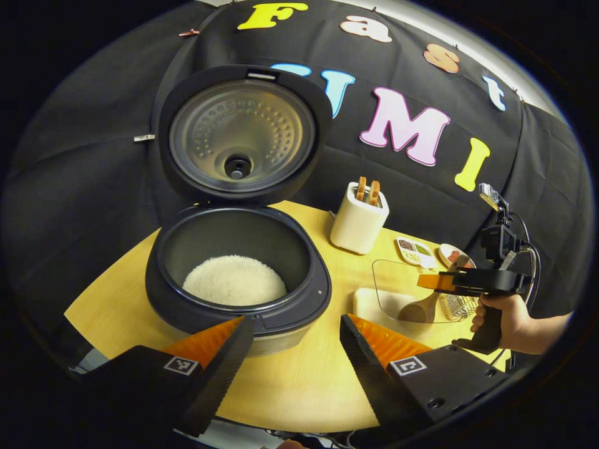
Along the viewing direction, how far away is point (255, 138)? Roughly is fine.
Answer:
The image puts point (255, 138) at a depth of 256 millimetres.
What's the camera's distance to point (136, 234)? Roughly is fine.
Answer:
Point (136, 234) is at a depth of 712 millimetres.
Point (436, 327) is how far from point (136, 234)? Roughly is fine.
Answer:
A string stretched from point (136, 234) to point (436, 327) would measure 1187 millimetres.
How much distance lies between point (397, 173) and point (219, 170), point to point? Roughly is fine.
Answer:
A straight line from point (397, 173) to point (219, 170) would be 710 millimetres long.
